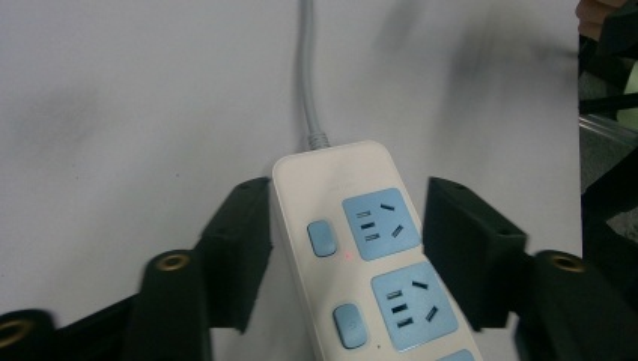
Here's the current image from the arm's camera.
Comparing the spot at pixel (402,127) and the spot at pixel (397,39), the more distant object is the spot at pixel (397,39).
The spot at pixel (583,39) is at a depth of 313 mm.
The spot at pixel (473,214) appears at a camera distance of 79 mm.
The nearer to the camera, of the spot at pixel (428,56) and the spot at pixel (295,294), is the spot at pixel (295,294).
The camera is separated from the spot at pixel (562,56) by 301 mm.
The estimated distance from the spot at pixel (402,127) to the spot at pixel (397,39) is 94 mm.
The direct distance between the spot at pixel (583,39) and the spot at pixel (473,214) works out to 351 mm.
